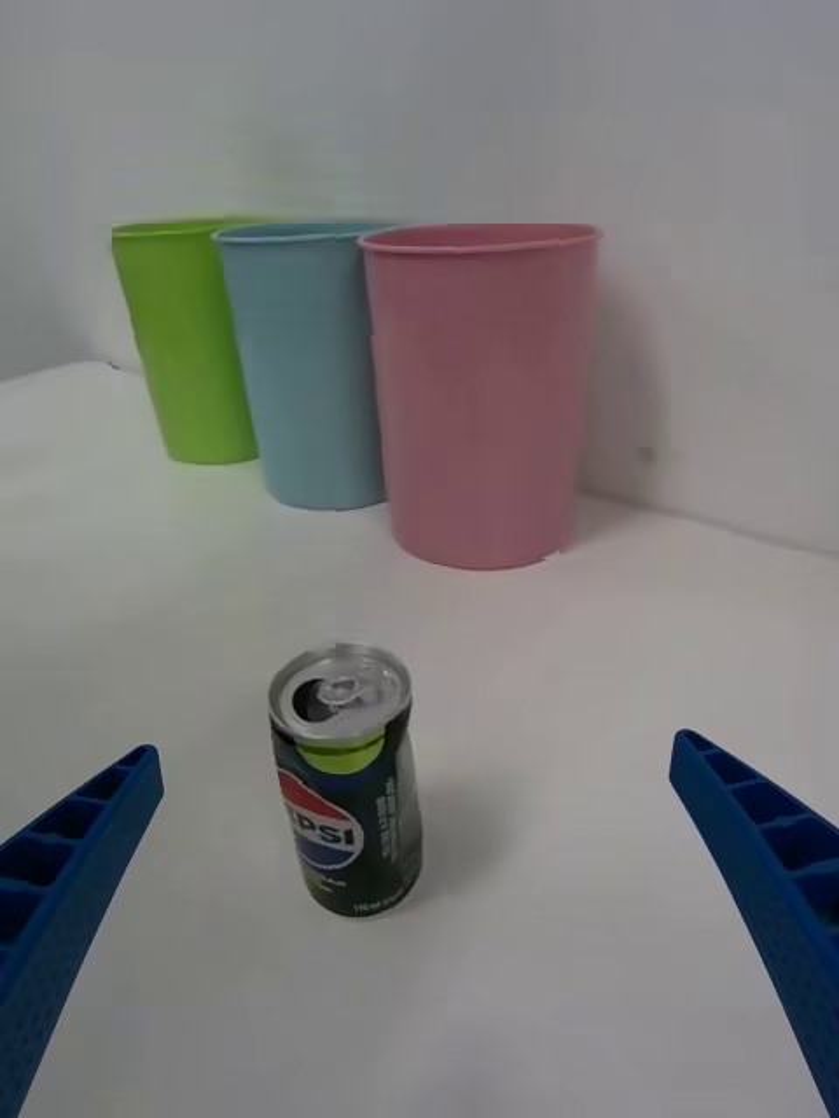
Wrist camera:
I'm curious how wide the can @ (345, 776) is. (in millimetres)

Measured across, the can @ (345, 776) comes to 51 millimetres.

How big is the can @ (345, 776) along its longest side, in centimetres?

The longest visible dimension of the can @ (345, 776) is 11.5 centimetres.

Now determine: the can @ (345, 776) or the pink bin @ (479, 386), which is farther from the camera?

Checking the can @ (345, 776) against the pink bin @ (479, 386), the farther from the camera turns out to be the pink bin.

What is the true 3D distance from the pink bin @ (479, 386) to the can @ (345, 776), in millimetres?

The straight-line distance between the pink bin @ (479, 386) and the can @ (345, 776) is 285 millimetres.

